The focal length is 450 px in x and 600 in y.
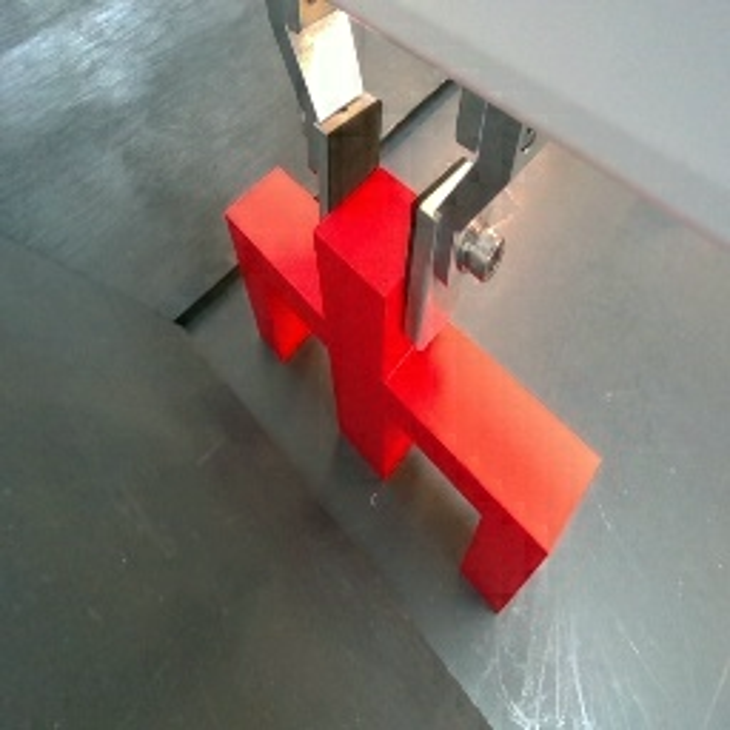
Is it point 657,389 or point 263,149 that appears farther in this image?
point 263,149

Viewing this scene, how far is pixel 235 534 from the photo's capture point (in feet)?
0.502

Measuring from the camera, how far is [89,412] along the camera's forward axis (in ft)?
0.505

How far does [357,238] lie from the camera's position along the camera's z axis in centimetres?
14.4

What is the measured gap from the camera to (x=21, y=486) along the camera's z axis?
0.393ft

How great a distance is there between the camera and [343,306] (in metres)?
0.157

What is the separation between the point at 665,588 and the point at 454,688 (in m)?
0.096

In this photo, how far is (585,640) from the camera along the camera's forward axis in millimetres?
176

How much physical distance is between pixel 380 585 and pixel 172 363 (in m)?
0.120

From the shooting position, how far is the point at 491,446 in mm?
150

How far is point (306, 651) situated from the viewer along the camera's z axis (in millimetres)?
135

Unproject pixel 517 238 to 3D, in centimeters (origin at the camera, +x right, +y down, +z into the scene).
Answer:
(9.7, -5.8, 26.7)

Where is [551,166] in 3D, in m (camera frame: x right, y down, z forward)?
(0.129, -0.100, 0.292)

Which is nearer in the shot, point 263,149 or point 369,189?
point 369,189

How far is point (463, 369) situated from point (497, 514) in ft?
0.131

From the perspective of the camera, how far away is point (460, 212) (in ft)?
0.375

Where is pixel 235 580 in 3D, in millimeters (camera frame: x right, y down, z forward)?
(-38, 50, 139)

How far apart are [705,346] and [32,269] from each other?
1.072ft

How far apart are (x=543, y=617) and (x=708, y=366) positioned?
0.136m

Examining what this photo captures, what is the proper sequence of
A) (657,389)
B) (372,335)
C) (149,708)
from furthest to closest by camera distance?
(657,389), (372,335), (149,708)

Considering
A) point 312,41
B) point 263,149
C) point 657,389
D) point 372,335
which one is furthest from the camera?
point 263,149

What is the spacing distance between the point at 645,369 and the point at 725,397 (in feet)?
0.120

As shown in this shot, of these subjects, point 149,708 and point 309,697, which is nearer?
point 149,708
